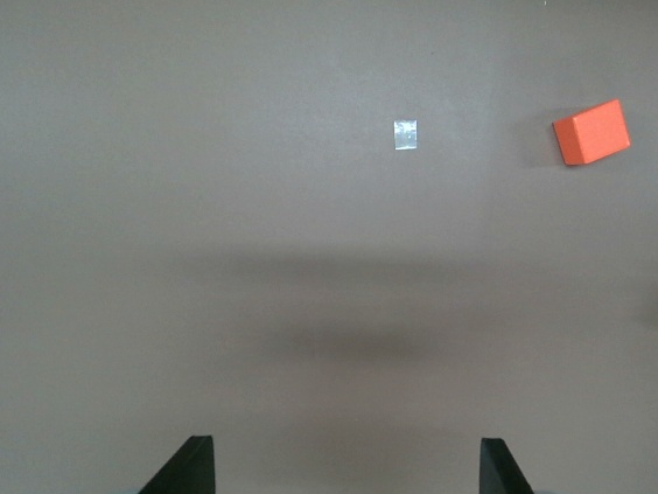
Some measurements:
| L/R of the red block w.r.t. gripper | right |
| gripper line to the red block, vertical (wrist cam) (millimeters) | up by 179 |
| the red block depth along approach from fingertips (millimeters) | 303 |
